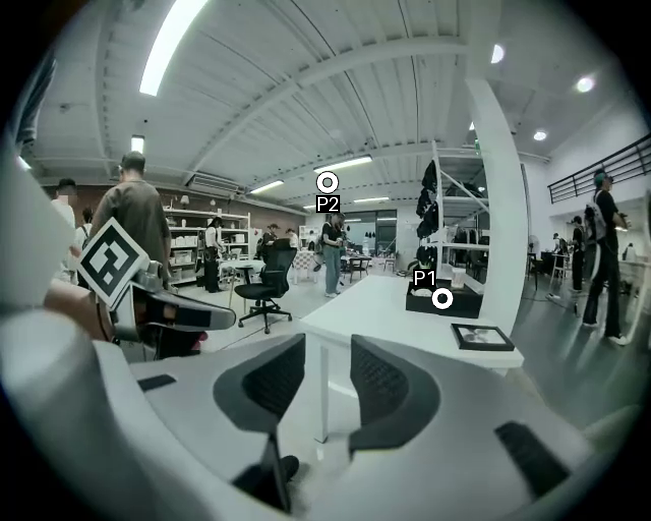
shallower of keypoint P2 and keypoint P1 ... keypoint P1
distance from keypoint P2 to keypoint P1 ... 4.84 m
